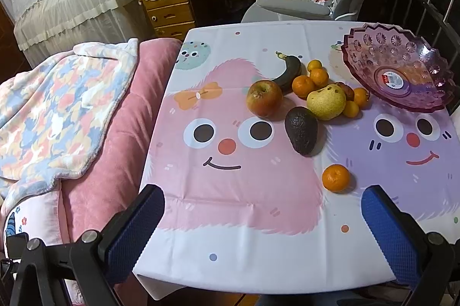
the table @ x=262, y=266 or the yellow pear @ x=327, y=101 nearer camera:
table
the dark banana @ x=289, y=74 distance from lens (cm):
48.2
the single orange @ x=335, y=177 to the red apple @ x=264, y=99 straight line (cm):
18.2
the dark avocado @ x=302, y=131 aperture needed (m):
0.056
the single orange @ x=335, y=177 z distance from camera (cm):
34.7
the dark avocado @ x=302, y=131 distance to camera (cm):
38.4
